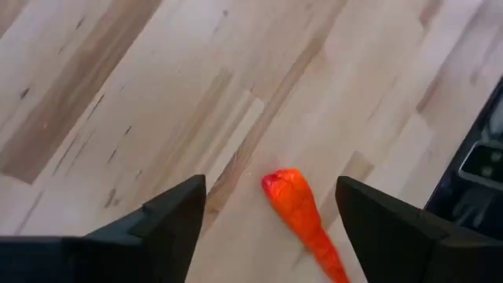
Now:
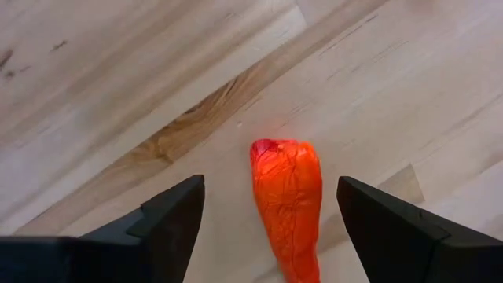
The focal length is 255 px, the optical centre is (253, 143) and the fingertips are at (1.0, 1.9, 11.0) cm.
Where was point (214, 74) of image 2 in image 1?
[226, 150]
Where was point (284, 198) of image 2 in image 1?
[293, 204]
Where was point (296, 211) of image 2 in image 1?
[302, 208]
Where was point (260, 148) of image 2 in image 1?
[267, 181]
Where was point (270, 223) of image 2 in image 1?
[292, 222]
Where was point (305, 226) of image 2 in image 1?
[311, 215]
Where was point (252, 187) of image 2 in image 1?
[272, 208]
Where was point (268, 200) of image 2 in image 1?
[286, 210]
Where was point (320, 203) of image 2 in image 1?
[313, 199]
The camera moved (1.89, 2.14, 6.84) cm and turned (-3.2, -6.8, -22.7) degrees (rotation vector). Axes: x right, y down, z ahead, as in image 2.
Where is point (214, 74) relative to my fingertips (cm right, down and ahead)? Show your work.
Match in image 1: (226, 150)
Lens distortion: small
Without the rotation = (226, 150) rotated by (3.2, 6.8, 22.7) degrees = (258, 131)
Parallax in y = 131 - 74 = 57 px
Pixels from centre = 131 - 143 = -12 px
Depth = (focal length * move down - pixels from centre * move ahead) / parallax = (255 * 2.14 - (-12) * 6.84) / 57 = (545.7 - (-82.08)) / 57 = 627.78 / 57 = 11.0 cm
Right of the camera = (x - centre x) * depth / focal length = (214 - 253) * 11.0 / 255 = -1.7 cm
Down from the camera = (y - centre y) * depth / focal length = (74 - 143) * 11.0 / 255 = -3.0 cm
Offset = (right, down, depth) - fingertips = (-1.7, -3.0, 11.0) - (1.0, 1.9, 11.0) = (-2.7, -4.9, 0.0) cm
Between the fingers? no
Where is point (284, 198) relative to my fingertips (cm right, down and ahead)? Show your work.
Match in image 1: (293, 204)
Lens distortion: small
Without the rotation = (293, 204) rotated by (3.2, 6.8, 22.7) degrees = (299, 207)
Parallax in x = 299 - 284 = 15 px
Pixels from centre = 299 - 253 = 46 px
Depth = (focal length * move right - pixels from centre * move ahead) / parallax = (255 * 1.89 - 46 * 6.84) / 15 = (481.95 - 314.64) / 15 = 167.31 / 15 = 11.2 cm
Right of the camera = (x - centre x) * depth / focal length = (284 - 253) * 11.2 / 255 = 1.4 cm
Down from the camera = (y - centre y) * depth / focal length = (198 - 143) * 11.2 / 255 = 2.4 cm
Offset = (right, down, depth) - fingertips = (1.4, 2.4, 11.2) - (1.0, 1.9, 11.0) = (0.4, 0.5, 0.2) cm
Between the fingers? yes
